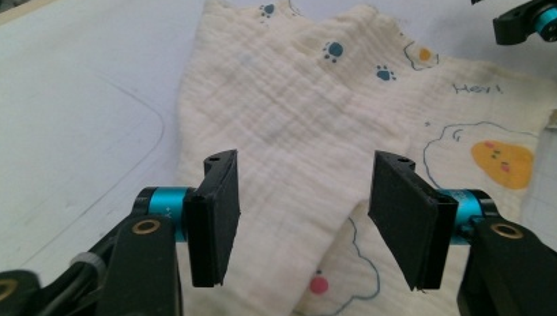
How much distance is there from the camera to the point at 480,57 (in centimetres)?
23.6

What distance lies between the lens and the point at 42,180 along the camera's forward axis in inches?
6.77

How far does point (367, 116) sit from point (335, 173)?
0.167 feet

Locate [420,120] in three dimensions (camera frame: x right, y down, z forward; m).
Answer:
(0.094, -0.025, 0.197)

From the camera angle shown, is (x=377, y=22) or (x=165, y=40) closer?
(x=377, y=22)

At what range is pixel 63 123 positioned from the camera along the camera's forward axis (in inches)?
7.83

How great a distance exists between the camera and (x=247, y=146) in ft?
0.590

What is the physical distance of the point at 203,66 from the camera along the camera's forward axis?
214 millimetres

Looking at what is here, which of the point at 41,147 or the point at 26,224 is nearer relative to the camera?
the point at 26,224

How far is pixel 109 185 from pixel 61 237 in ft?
0.113

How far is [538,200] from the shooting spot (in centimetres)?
16.2

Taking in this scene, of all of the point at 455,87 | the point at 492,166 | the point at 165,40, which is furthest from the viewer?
the point at 165,40

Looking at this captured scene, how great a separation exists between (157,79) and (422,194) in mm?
209

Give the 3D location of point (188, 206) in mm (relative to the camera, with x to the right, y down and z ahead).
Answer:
(-22, 12, 73)

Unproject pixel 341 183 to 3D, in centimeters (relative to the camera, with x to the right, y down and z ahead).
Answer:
(3.6, 1.4, 16.9)

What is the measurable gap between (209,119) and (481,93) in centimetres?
19.3

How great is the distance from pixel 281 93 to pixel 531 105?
0.174 meters

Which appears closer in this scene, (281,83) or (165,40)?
(281,83)

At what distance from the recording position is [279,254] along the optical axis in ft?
0.478

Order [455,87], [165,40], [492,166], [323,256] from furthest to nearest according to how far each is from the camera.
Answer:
[165,40] > [455,87] > [492,166] > [323,256]

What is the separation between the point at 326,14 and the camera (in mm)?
277

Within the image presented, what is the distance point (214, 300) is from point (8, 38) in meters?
0.297

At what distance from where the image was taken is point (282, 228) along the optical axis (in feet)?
0.503
